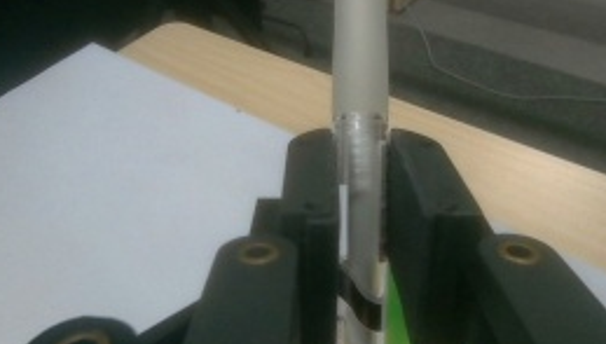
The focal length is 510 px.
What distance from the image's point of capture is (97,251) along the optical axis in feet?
1.07

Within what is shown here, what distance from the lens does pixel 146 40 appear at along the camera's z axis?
534mm

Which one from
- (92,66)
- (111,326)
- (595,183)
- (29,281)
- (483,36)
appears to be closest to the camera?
(111,326)

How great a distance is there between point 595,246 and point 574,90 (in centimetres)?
125.5

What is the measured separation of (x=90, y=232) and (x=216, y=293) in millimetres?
304

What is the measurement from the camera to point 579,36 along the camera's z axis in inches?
61.77

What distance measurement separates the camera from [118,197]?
14.03 inches

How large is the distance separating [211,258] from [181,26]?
32.6 cm

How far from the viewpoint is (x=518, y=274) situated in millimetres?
65

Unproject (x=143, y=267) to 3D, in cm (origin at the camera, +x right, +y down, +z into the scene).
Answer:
(-9.6, 5.8, 31.4)

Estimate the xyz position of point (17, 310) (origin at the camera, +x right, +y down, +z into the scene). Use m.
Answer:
(-0.165, 0.080, 0.302)

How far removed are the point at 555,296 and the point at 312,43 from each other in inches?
64.96

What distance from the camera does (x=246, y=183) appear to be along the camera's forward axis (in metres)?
0.35

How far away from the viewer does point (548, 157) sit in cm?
37.4

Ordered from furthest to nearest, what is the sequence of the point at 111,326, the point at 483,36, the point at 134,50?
the point at 483,36 > the point at 134,50 > the point at 111,326

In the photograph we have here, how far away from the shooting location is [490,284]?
0.07 meters

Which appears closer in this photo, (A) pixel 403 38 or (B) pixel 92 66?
(B) pixel 92 66

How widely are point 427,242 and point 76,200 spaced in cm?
33.4

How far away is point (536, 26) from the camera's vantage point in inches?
63.76

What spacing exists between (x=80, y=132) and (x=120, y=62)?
0.10 m

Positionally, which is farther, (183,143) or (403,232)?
(183,143)

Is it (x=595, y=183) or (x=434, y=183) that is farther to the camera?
(x=595, y=183)

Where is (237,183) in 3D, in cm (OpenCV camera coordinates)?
(-4.5, 0.8, 35.6)
